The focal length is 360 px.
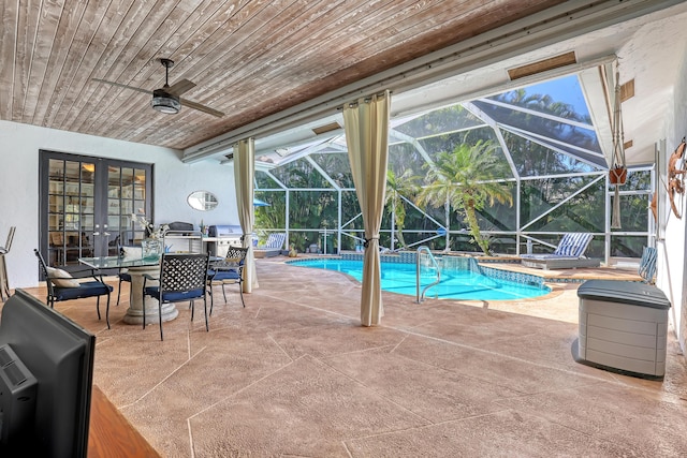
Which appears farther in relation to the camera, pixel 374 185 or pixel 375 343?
pixel 374 185

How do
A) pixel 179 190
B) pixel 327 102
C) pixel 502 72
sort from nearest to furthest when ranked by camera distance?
pixel 502 72, pixel 327 102, pixel 179 190

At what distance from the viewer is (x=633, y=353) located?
108 inches

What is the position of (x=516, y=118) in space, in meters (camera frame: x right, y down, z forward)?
(4.11, -2.62, 8.53)

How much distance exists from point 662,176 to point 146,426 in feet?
20.8

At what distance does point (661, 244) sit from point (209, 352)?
587 centimetres

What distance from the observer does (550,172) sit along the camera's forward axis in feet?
31.1

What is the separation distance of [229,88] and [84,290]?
282 cm

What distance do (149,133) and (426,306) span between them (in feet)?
19.1

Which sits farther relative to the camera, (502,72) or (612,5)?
(502,72)

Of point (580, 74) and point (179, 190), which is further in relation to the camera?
point (179, 190)

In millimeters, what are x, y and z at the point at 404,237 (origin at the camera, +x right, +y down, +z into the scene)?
(2050, 290, 12172)

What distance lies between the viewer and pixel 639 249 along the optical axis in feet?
26.9

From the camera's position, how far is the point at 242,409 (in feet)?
7.38

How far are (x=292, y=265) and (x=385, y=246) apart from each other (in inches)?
152

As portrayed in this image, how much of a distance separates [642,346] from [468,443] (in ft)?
5.86

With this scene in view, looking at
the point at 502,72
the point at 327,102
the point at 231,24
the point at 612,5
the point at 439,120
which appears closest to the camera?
the point at 612,5

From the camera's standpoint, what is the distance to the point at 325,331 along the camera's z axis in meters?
3.85

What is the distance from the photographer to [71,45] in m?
3.38

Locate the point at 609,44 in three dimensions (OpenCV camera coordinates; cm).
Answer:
(225, -156, 304)

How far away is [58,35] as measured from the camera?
3.21 meters

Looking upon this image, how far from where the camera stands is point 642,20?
8.33 feet

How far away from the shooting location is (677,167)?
344cm
